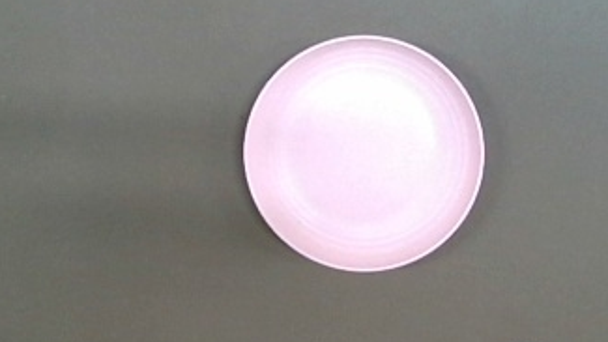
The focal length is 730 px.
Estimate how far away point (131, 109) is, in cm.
62.0
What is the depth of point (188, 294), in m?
0.636
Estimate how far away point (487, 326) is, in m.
0.626
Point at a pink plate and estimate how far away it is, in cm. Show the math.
Position in the image: (361, 152)
Edges: (242, 154), (485, 154)
Size in the image = 485 − 242 = 243 px
Real size ≈ 19.9 cm
Distance = focal length × real size ÷ size in the image = 730 × 19.9 ÷ 243 = 59.8 cm
